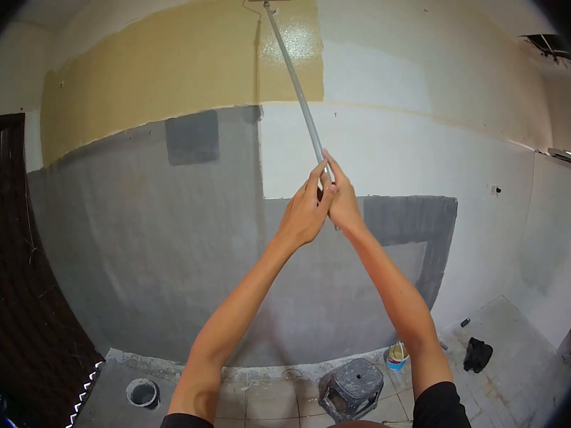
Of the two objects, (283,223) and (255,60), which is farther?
(255,60)

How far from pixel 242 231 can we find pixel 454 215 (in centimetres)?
143.6

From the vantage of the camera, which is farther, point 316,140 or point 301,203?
point 316,140

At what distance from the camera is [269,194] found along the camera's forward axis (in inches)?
43.87

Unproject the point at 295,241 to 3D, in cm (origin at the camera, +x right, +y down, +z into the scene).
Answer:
(1.9, 4.9, 39.1)

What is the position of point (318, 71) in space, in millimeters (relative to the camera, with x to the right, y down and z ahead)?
(169, -712, 919)

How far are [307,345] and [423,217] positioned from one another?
4.088 ft

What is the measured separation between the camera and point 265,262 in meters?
0.37

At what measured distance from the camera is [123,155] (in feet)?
3.19

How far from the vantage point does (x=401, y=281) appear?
0.33 meters

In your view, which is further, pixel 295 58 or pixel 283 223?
pixel 295 58

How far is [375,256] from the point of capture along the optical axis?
13.90 inches

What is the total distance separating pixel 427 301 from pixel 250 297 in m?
1.70

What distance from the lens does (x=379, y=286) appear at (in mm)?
358

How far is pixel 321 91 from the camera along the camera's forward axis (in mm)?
945

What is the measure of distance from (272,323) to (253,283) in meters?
1.21

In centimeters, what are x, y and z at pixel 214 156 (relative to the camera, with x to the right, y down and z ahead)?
(-35.3, -28.8, 102.5)

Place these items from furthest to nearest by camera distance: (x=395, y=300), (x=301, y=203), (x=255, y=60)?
(x=255, y=60), (x=301, y=203), (x=395, y=300)

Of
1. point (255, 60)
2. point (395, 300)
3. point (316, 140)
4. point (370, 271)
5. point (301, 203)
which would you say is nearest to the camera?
point (395, 300)

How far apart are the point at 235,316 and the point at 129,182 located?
1.13 meters

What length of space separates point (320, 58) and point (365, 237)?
999 millimetres

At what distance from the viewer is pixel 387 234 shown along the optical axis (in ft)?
4.00

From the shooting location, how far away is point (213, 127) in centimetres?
97.9
